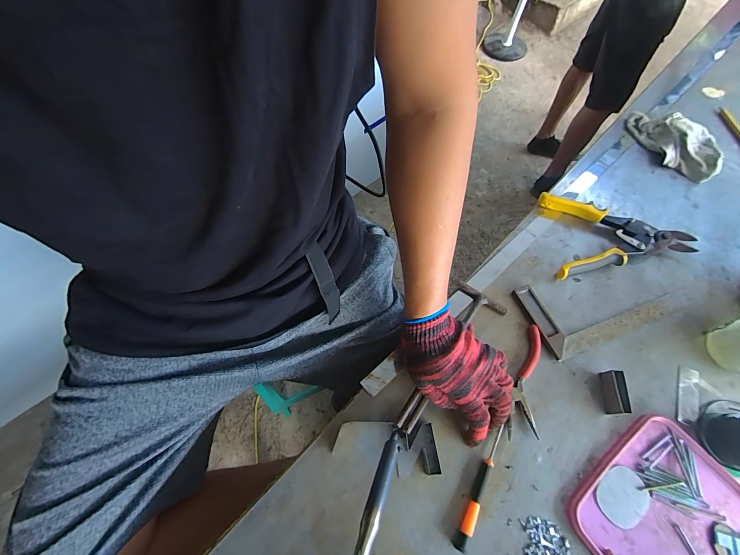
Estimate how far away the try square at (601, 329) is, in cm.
48.8
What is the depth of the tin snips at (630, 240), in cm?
54.0
